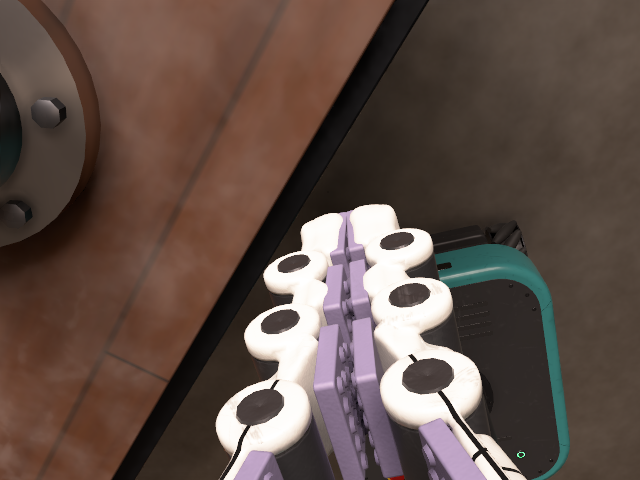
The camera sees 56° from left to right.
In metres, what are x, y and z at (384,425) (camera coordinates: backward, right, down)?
(-0.098, 0.010, 0.030)

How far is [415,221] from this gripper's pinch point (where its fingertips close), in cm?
118.5

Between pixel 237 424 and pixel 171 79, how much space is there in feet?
0.93

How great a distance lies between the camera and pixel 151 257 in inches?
15.19

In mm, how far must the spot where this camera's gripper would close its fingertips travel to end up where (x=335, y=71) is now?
209

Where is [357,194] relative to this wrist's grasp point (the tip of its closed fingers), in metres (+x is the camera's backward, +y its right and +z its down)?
(-1.147, 0.071, -0.107)

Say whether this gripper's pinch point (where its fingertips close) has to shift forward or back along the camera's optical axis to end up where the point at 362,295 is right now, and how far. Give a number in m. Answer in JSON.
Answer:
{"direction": "back", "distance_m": 0.031}

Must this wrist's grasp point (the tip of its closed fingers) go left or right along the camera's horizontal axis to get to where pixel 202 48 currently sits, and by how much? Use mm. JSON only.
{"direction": "left", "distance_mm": 73}

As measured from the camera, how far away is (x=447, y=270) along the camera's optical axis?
3.673 feet

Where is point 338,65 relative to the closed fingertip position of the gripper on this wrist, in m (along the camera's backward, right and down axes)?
(-0.181, 0.001, -0.105)

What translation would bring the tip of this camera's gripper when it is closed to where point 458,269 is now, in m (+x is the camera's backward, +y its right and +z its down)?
(-0.964, 0.246, 0.045)

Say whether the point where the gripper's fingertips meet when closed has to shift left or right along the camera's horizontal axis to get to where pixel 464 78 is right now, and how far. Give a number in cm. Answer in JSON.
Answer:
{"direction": "right", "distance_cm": 27.4}

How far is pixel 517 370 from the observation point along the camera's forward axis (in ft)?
3.87

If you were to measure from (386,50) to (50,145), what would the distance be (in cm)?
19.9

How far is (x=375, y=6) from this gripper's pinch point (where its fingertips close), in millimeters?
214

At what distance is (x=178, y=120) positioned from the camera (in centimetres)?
34.8

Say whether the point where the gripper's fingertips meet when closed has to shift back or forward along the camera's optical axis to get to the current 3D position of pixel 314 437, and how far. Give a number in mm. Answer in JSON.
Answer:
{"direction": "back", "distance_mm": 56}

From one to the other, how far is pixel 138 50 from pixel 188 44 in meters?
0.03

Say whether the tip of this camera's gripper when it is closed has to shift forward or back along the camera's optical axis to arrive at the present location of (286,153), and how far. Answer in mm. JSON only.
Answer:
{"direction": "forward", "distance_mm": 204}

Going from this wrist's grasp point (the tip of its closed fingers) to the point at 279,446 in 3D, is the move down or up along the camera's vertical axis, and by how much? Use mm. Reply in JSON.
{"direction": "down", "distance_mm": 21}
